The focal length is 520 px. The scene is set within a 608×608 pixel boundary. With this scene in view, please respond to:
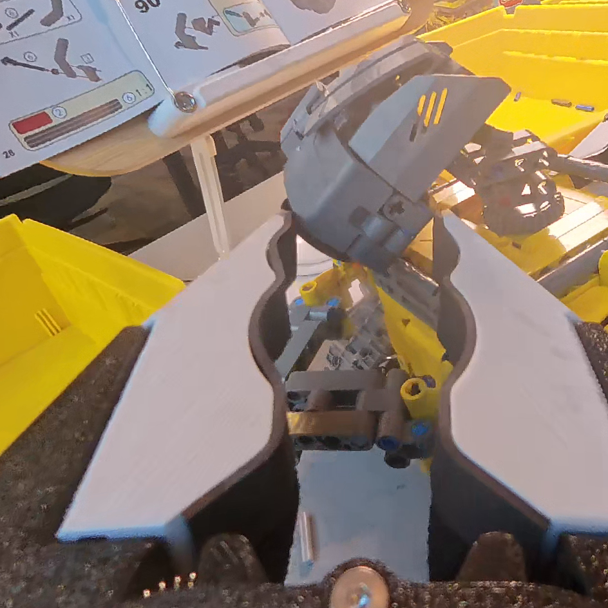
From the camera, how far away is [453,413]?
7.6cm

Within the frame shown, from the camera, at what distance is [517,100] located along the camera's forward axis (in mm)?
589

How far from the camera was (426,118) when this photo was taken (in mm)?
124

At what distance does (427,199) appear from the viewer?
0.14 metres

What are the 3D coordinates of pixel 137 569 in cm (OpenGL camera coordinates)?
(-1.8, -2.9, -6.3)

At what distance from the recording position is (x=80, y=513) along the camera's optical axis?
0.07 m

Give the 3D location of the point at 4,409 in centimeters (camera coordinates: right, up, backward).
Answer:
(-20.7, -7.2, -41.0)

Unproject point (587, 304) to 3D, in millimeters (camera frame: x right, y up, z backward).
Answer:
(84, 0, -142)

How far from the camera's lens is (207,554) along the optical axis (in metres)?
0.06

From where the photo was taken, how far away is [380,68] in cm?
12.4

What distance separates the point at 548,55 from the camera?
530mm

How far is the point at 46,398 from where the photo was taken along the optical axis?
403 mm
